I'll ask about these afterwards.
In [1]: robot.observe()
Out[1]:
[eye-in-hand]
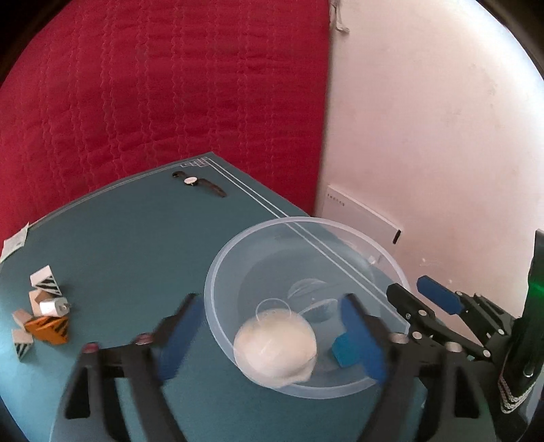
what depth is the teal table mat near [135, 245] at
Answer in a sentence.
Along the camera's viewing axis, the teal table mat near [135, 245] is 0.275 m out.
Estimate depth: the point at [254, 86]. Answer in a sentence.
Looking through the camera, the point at [254, 86] is about 0.537 m away.
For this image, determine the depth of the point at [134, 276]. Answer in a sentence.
The point at [134, 276] appears at a camera distance of 0.233 m.
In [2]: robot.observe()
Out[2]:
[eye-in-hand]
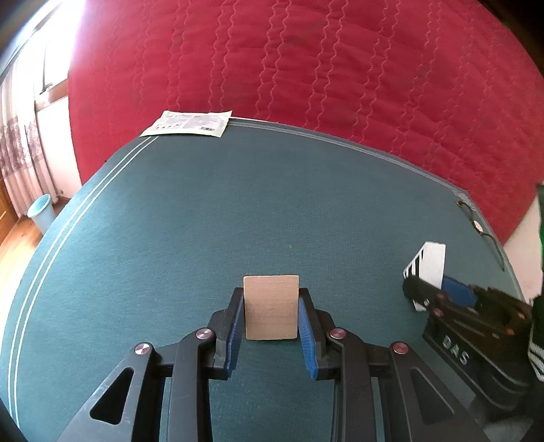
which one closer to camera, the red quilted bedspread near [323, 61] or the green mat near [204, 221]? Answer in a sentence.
Out of the red quilted bedspread near [323, 61] and the green mat near [204, 221], closest to the camera is the green mat.
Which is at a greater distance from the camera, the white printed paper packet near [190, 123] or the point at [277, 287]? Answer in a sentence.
Depth comparison of the white printed paper packet near [190, 123] and the point at [277, 287]: the farther is the white printed paper packet near [190, 123].
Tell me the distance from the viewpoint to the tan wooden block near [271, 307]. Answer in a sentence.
Seen from the camera, the tan wooden block near [271, 307] lies at a depth of 0.108 m.
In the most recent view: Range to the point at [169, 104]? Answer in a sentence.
The distance between the lens and the point at [169, 104] is 0.370 m.
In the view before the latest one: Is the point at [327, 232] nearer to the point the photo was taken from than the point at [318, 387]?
no
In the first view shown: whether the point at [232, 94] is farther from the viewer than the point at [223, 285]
yes
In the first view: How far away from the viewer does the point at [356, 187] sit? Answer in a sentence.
Relative to the camera, the point at [356, 187] sits at a depth of 0.818 m.
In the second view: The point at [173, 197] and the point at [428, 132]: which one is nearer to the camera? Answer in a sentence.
Depth-wise, of the point at [173, 197] and the point at [428, 132], the nearer is the point at [173, 197].
